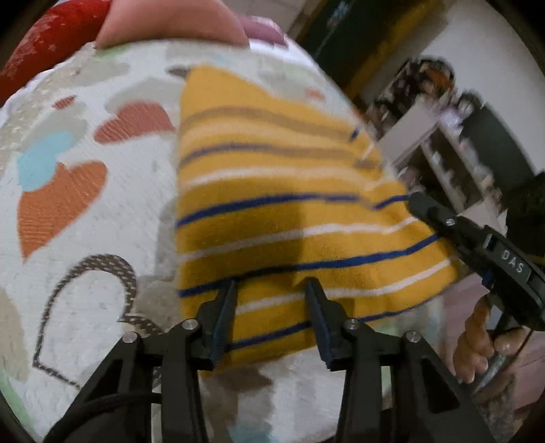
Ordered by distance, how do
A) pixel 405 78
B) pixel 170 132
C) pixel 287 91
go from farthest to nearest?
pixel 405 78 → pixel 287 91 → pixel 170 132

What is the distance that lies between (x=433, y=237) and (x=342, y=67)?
2.939 m

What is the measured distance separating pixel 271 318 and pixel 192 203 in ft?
0.268

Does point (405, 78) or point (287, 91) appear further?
point (405, 78)

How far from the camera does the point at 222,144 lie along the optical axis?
129 mm

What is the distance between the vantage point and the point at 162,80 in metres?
0.230

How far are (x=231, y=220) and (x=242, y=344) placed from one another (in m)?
0.072

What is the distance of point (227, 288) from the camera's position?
0.104 m

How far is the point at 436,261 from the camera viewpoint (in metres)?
0.131

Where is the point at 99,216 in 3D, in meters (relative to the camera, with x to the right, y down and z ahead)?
(-0.137, -0.010, 0.125)

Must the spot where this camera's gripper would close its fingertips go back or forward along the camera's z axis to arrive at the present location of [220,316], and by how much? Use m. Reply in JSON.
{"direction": "back", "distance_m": 0.048}

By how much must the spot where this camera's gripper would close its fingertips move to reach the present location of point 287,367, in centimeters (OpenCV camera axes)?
(1.3, 7.4, 0.8)

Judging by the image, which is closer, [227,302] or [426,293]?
[227,302]

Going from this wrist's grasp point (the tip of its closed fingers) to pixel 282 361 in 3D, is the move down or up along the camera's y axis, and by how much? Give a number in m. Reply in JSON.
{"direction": "down", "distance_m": 0.068}

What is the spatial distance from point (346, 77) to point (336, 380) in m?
2.935

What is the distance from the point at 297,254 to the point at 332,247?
2.4 cm

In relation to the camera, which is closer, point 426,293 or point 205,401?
point 205,401

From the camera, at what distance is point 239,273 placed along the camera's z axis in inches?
4.60

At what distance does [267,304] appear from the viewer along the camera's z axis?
116mm

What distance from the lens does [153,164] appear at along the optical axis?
0.163 meters

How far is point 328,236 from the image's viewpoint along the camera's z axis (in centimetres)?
13.1

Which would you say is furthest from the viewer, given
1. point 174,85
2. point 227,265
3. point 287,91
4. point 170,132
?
point 287,91

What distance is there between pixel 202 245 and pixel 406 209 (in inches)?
6.44

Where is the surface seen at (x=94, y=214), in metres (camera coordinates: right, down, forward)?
(-0.143, -0.012, 0.125)

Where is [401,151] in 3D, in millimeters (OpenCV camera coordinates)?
(986, -596, 1293)

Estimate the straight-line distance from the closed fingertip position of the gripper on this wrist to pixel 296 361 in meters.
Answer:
0.075

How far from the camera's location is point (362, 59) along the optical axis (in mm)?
1715
